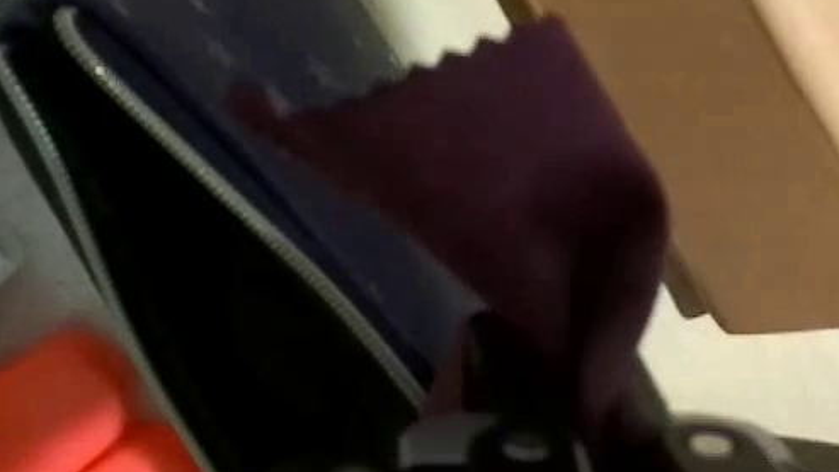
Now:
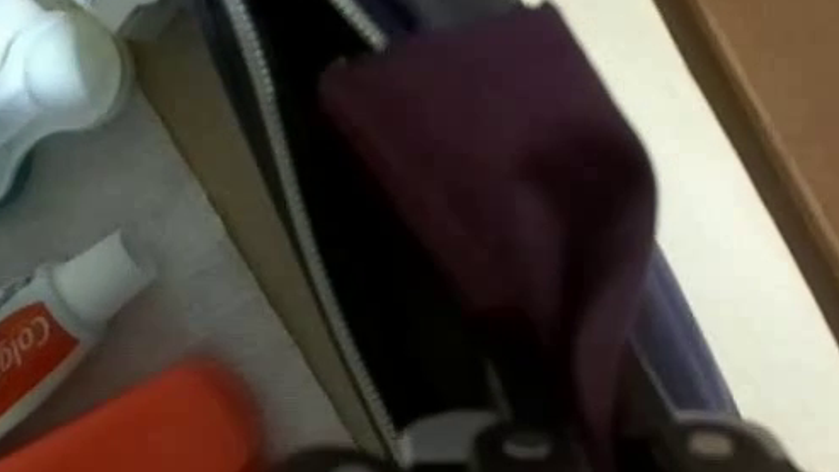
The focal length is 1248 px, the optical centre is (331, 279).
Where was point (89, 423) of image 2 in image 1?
out of view
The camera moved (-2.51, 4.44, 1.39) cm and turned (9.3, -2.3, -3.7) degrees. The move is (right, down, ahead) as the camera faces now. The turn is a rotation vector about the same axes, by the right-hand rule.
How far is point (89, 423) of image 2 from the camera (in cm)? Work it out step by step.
In image 1: out of view, so can't triangulate
Estimated depth: about 32.0 cm
